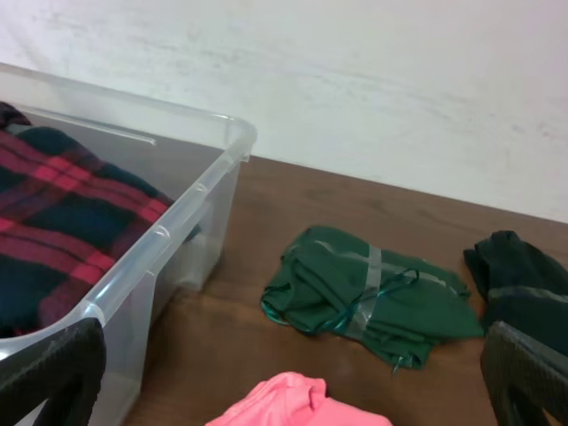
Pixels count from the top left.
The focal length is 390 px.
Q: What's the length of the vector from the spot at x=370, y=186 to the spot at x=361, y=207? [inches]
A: 3.2 inches
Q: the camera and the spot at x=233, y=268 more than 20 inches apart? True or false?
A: False
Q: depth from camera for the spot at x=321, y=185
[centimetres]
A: 57.8 centimetres
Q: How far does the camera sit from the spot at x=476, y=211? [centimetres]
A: 59.3 centimetres
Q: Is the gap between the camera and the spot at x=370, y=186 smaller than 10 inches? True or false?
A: False
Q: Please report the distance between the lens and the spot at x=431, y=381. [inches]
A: 12.0 inches
